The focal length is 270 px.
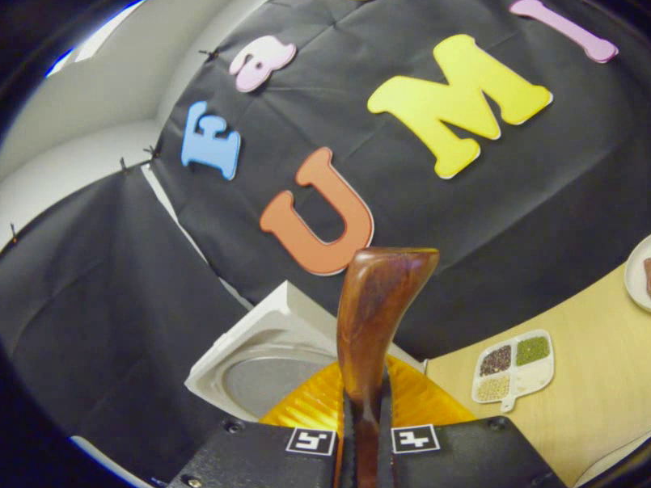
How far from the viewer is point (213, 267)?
73.3cm

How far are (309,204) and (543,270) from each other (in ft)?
1.964

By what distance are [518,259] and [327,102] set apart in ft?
2.054

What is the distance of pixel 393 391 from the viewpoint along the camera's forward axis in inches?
3.73

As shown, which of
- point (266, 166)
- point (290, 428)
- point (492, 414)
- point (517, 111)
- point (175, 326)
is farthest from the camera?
point (175, 326)

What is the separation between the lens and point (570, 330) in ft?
0.950

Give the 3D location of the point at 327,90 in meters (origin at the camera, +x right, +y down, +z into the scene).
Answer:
(-0.011, -0.437, 0.541)

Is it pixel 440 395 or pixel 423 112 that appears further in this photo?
pixel 423 112

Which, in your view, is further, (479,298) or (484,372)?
(479,298)

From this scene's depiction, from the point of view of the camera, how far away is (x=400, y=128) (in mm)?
509

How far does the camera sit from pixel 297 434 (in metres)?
0.064

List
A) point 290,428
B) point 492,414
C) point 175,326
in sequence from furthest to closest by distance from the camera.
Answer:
point 175,326 > point 492,414 > point 290,428

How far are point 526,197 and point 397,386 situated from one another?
0.543m

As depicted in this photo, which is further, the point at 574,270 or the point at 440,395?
the point at 574,270

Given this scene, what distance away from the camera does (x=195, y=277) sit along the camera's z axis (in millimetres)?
754

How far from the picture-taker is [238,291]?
2.351 feet

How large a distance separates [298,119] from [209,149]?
0.998ft

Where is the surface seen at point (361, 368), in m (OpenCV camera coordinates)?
(0.013, 0.056, 0.091)

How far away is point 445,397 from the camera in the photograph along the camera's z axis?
0.272ft

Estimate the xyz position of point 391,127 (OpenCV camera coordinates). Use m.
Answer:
(0.138, -0.302, 0.518)

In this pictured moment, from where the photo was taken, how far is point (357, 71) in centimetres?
49.8

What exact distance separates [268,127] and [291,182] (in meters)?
0.195

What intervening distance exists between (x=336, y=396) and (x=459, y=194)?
0.527 m
